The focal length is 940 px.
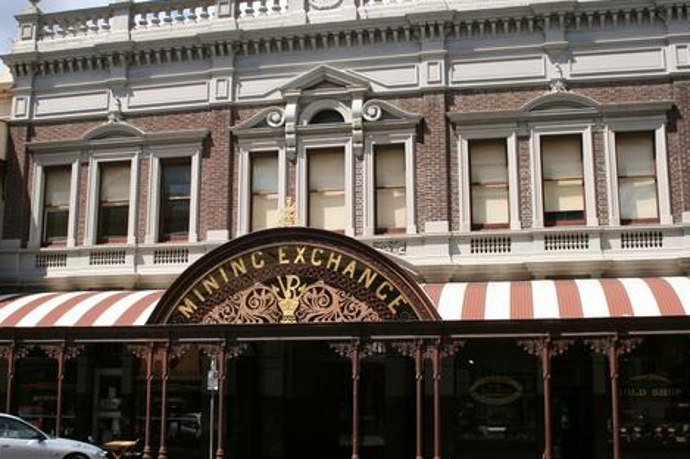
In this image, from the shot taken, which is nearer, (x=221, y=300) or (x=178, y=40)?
(x=221, y=300)

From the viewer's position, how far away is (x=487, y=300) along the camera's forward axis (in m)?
19.0

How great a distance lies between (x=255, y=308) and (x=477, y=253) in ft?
16.8

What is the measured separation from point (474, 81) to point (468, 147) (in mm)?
1561

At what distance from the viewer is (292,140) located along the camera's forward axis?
73.1ft

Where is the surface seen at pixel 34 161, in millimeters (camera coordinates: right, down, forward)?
(-8042, -1772, 24290)

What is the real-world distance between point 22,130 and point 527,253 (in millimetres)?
13325

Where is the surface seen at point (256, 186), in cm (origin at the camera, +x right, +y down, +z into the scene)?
(-214, -105, 2279)

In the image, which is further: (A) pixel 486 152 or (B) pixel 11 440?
(A) pixel 486 152

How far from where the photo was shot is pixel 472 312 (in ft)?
60.8

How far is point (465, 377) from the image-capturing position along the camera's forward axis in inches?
823

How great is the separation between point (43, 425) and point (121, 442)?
3492 millimetres

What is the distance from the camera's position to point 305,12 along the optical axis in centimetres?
2298

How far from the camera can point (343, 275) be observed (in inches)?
757

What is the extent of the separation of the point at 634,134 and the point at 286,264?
330 inches

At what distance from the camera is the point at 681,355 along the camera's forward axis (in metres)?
20.0

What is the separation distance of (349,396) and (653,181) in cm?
850

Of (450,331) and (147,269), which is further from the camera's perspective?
(147,269)

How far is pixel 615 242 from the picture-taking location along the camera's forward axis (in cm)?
2054

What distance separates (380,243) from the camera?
70.3ft

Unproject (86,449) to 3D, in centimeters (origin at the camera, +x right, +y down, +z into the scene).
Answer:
(-492, 418, 1792)
